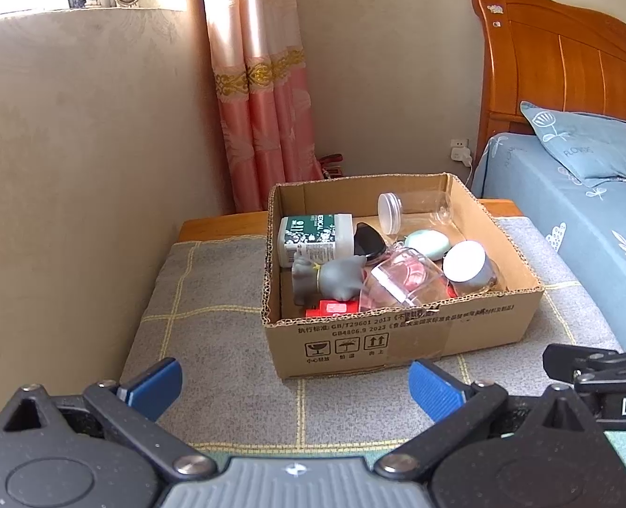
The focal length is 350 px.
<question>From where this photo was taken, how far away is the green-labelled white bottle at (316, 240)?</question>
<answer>about 37.2 cm</answer>
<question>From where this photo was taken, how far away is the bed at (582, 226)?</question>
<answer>about 69.1 cm</answer>
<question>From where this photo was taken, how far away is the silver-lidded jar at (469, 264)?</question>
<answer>about 26.4 cm</answer>
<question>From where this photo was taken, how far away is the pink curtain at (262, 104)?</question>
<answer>about 67.7 cm</answer>
